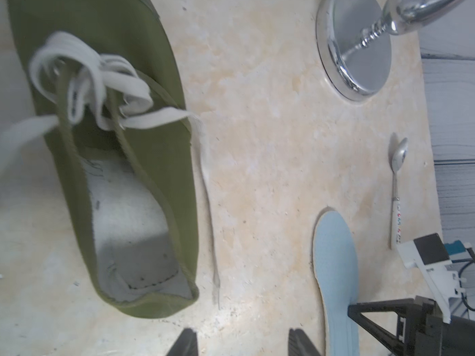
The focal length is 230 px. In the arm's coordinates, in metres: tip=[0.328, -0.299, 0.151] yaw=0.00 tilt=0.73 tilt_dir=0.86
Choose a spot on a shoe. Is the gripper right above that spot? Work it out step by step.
Shoe: at (163, 149)
Where the gripper would land: (162, 273)
Error right in the image ≈ -0.012 m
Error up in the image ≈ 0.093 m
Image right, in the arm's axes = (cos(yaw), sin(yaw)) = (cos(0.00), sin(0.00)) = (1.000, 0.000)
Image up, in the arm's axes = (-sin(yaw), cos(yaw)) = (0.000, 1.000)
Move = error right × image right + error up × image up = -0.012 × (1.000, 0.000) + 0.093 × (0.000, 1.000) = (-0.012, 0.093) m
New position = tip + move = (0.328, -0.299) + (-0.012, 0.093) = (0.316, -0.206) m
Distance to move = √((-0.012)² + 0.093²) = 0.094 m
Lined up (within 0.02 m)? 0.094 ≥ 0.02, so no
